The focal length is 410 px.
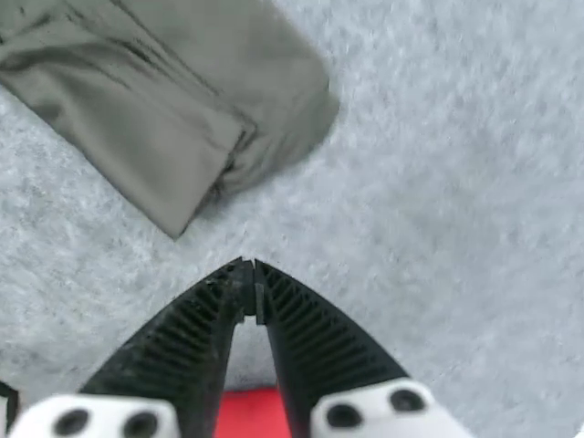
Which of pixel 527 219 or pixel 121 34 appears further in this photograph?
pixel 527 219

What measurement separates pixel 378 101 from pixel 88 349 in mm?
248

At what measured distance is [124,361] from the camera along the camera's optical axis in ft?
0.28

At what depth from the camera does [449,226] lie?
310 millimetres

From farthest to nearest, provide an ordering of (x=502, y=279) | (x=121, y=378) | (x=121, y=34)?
(x=502, y=279) > (x=121, y=34) > (x=121, y=378)

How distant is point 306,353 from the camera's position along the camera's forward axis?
9.3cm

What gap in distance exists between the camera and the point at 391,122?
0.906 ft

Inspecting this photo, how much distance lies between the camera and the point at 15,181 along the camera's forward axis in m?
0.23

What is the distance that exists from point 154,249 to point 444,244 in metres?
0.21

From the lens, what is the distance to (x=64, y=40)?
0.719ft

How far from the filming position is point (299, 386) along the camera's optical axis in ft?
0.28

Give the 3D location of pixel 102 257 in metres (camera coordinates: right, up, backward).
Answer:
(-0.113, -0.027, -0.256)

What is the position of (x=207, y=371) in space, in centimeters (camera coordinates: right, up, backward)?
(-1.7, -3.4, -8.8)

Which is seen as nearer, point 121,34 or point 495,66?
point 121,34

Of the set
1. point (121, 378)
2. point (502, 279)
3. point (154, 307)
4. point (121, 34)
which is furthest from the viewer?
point (502, 279)

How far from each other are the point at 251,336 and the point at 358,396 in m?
0.23

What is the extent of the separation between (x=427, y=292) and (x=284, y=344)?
25.2 centimetres

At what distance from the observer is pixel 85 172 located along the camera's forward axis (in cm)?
24.1

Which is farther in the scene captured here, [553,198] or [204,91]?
[553,198]

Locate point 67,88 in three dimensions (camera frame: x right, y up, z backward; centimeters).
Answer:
(-11.9, 6.8, -22.6)

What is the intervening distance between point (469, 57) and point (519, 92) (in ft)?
0.16

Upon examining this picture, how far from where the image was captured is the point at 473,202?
0.31m

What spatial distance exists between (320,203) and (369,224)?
40 mm
